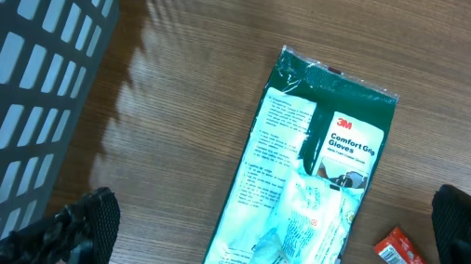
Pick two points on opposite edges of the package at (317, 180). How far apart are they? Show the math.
True size: about 12.5 cm
Endpoints: (243, 154), (363, 196)
Apparent size = sqrt((363 - 243)^2 + (196 - 154)^2) = 127 px
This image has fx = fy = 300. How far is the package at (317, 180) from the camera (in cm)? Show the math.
Depth = focal length * true size / apparent size = 300 * 12.5 / 127 = 29.5 cm
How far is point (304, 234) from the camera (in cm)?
25.9
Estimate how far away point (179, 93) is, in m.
0.302
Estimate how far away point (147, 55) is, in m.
0.302
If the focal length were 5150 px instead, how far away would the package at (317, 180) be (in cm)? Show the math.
Depth = focal length * true size / apparent size = 5150 * 12.5 / 127 = 506.9 cm
